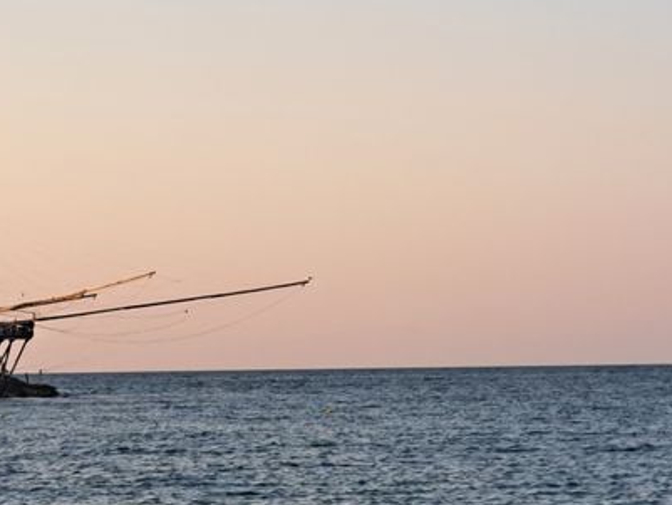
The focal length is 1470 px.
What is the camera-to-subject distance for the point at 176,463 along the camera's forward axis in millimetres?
71671

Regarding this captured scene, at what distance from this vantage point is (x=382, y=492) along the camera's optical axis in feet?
188

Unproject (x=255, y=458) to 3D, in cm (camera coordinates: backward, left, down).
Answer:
(-7607, 419, 1076)

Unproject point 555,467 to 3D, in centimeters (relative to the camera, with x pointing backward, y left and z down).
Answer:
(-6902, -1022, 1004)

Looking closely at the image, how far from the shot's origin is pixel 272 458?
75.9m

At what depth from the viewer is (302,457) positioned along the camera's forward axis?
7719 centimetres

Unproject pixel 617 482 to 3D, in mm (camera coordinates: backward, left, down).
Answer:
(-61305, -11610, 9520)

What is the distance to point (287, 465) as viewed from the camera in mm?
71140

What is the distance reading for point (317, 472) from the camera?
6719 centimetres

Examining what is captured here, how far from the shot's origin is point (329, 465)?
71.4 meters

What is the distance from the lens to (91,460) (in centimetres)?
7327

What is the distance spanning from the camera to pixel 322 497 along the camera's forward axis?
182 ft
